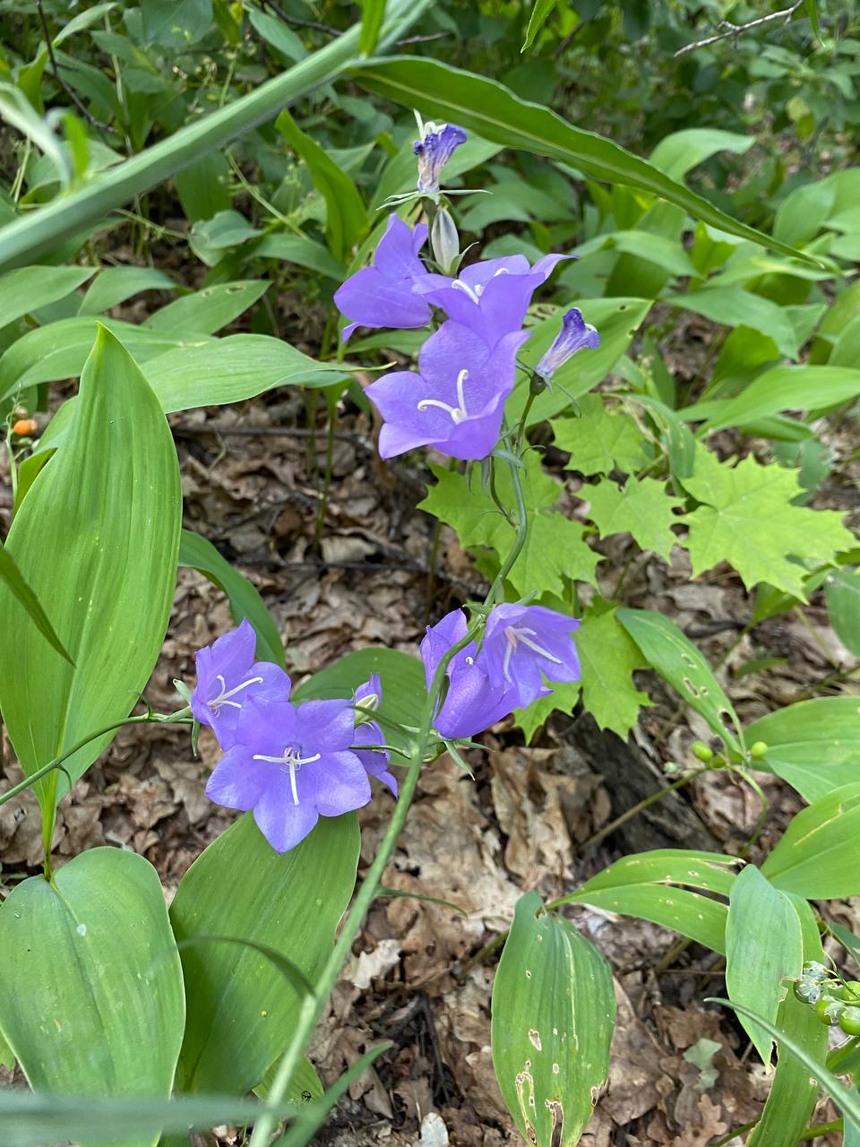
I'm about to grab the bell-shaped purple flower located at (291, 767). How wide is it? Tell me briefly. Something like 38 mm.
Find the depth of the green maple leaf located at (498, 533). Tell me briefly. Approximately 347 mm.
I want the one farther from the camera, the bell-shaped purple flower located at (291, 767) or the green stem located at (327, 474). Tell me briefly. I'd go with the green stem.
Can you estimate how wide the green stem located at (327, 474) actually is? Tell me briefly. My estimate is 3 mm.
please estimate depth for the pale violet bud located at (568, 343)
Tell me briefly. Looks like 258 mm.
